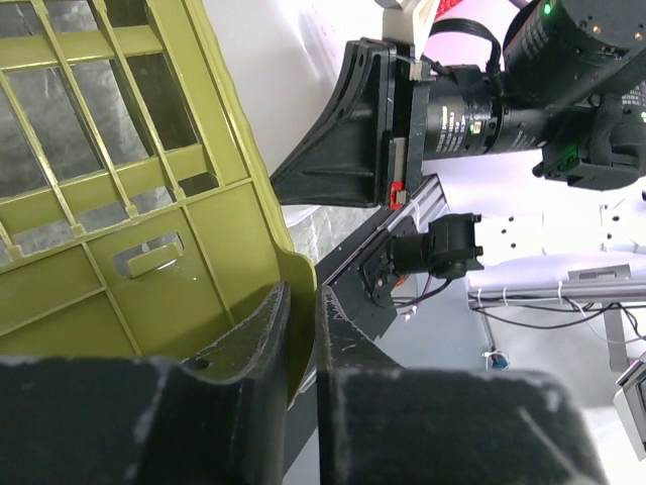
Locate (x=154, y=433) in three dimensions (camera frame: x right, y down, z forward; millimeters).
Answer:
(-17, 19, 40)

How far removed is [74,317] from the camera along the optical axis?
0.413 feet

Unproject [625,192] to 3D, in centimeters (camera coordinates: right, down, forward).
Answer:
(34.3, -5.9, 44.1)

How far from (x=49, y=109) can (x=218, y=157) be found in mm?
236

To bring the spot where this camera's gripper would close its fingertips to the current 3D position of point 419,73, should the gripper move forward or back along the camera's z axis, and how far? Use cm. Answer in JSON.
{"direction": "forward", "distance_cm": 6.7}

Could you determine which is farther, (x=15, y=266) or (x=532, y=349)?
(x=532, y=349)

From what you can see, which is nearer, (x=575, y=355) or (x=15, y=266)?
(x=15, y=266)

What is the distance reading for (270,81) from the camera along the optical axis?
1.588 feet

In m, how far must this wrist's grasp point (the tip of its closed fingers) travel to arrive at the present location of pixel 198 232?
0.045

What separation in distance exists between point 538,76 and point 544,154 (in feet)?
0.275

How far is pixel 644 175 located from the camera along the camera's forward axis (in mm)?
269

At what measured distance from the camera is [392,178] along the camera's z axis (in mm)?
254

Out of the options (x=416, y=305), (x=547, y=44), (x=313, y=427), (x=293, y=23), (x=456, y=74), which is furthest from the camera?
(x=416, y=305)

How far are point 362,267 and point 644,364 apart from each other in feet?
1.521

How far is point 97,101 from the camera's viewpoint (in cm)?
31.8

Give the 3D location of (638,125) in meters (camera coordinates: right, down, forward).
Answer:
(0.207, -0.078, 0.255)

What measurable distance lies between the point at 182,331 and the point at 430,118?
0.630ft

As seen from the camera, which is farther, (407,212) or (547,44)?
(407,212)

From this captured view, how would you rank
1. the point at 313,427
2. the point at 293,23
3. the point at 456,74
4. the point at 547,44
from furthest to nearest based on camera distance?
the point at 293,23
the point at 313,427
the point at 456,74
the point at 547,44

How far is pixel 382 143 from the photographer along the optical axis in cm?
25.1

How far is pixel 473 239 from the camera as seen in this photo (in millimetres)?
529

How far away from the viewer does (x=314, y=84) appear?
55.5 cm

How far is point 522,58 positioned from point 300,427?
40.3 cm

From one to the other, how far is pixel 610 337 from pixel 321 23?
31.76 inches

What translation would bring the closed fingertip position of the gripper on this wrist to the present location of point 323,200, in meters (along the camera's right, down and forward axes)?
(0.007, -0.049, 0.128)

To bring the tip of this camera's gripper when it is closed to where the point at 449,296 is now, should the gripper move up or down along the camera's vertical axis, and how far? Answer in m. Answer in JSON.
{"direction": "down", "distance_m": 0.089}

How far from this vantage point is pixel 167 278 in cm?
13.3
